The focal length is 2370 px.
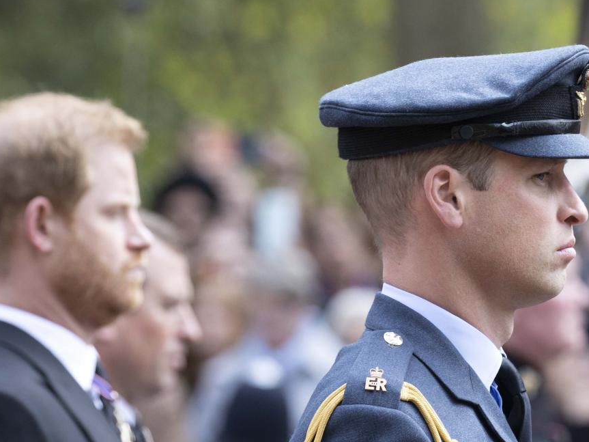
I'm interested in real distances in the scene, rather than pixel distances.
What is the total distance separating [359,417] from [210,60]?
97.7 feet

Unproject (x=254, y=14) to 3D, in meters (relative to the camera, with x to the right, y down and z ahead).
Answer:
(-0.55, -2.84, 32.56)

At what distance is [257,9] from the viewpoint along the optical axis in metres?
32.4

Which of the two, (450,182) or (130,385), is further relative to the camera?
(130,385)

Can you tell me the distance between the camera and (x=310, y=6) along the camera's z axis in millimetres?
31859

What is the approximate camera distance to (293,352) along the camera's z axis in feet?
45.3

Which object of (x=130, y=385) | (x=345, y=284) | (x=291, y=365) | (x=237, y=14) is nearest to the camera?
(x=130, y=385)

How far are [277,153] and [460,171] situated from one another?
18518mm

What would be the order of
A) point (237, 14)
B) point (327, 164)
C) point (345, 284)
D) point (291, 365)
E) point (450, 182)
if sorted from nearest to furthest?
point (450, 182), point (291, 365), point (345, 284), point (237, 14), point (327, 164)

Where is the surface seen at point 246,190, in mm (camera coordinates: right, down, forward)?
(-452, -291, 22439)

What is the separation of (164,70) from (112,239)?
27.0m

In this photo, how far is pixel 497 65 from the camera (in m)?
4.57

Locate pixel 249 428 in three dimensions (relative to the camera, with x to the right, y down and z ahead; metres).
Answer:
(-0.21, 0.96, 10.94)

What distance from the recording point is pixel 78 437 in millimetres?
5855

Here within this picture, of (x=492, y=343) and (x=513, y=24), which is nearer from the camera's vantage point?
(x=492, y=343)

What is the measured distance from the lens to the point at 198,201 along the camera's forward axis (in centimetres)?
1915

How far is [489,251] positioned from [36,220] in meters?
2.06

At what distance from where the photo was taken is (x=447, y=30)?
17725mm

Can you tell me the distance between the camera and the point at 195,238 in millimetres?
18479

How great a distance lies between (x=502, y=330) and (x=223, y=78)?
29848mm

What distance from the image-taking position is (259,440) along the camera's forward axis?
1083 cm

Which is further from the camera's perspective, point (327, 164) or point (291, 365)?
point (327, 164)

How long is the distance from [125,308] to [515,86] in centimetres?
222
